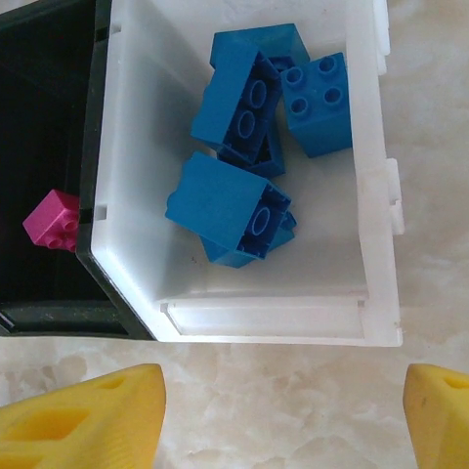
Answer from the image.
In standard pixel coordinates, does the pink brick at pixel (51, 227) have a larger x-coordinate than the blue brick at pixel (316, 92)?
A) yes B) no
B
Should the camera pan right to bring the pink brick at pixel (51, 227) to the centre of the shot?
A) yes B) no
B
With image rows numbered from the top starting at zero, is the row number of the blue brick at pixel (316, 92) smaller than that of the pink brick at pixel (51, 227)?
A) no B) yes
B
